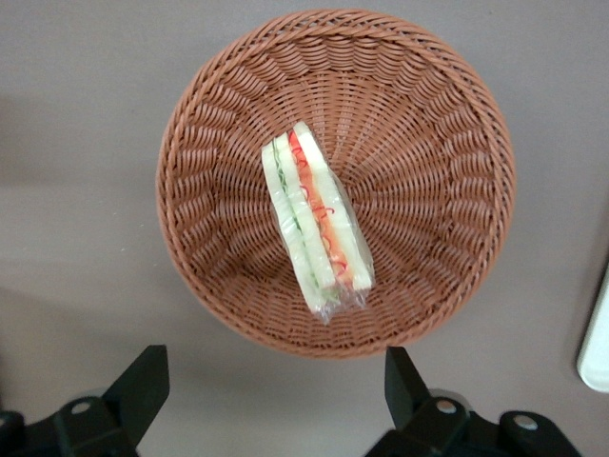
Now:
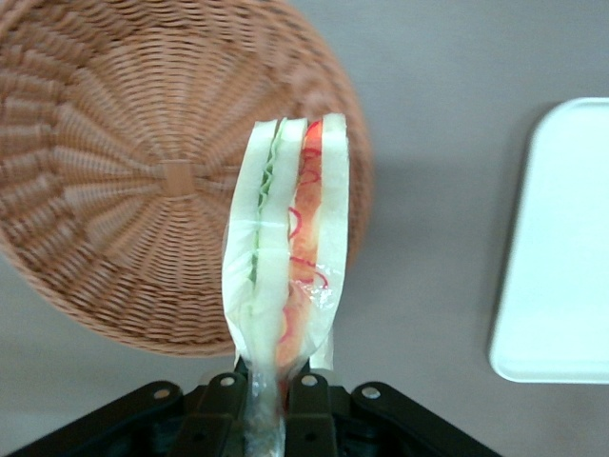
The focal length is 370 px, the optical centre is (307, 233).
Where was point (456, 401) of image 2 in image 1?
[540, 407]
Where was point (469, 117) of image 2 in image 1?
[585, 157]
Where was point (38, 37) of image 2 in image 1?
[243, 79]
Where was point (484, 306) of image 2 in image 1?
[577, 321]
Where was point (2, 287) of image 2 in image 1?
[143, 288]
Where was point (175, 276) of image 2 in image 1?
hidden
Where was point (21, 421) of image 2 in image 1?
hidden
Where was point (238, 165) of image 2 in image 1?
[384, 190]
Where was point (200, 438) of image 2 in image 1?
on the gripper
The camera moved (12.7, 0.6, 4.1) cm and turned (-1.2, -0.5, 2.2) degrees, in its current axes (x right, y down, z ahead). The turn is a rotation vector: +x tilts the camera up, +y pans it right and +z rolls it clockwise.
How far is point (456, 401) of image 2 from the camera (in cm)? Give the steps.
Same point in image 1: (540, 407)
Lens distortion: small
With the camera's turn undone = (540, 407) rotated by (1.2, 0.5, -2.2) degrees = (549, 390)
Disparity in x = 549 - 456 = 93 px
Pixels from centre = 549 - 307 = 242 px
Depth = (focal length * move right - pixels from centre * move ahead) / disparity = (370 * 12.7 - 242 * 4.1) / 93 = (4699 - 992.2) / 93 = 3706.8 / 93 = 39.9 cm
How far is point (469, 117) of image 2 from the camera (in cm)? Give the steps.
Same point in image 1: (585, 157)
Lens distortion: small
With the camera's turn undone = (585, 157) rotated by (1.2, 0.5, -2.2) degrees = (588, 138)
Disparity in x = 588 - 469 = 119 px
Pixels from centre = 588 - 307 = 281 px
Depth = (focal length * move right - pixels from centre * move ahead) / disparity = (370 * 12.7 - 281 * 4.1) / 119 = (4699 - 1152.1) / 119 = 3546.9 / 119 = 29.8 cm
